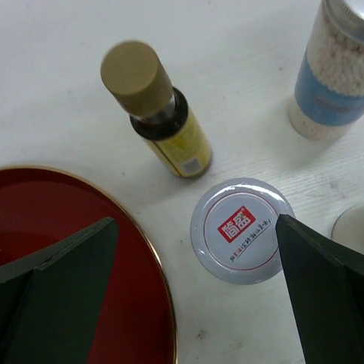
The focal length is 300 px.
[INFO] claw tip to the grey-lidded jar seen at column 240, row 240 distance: 1.4in
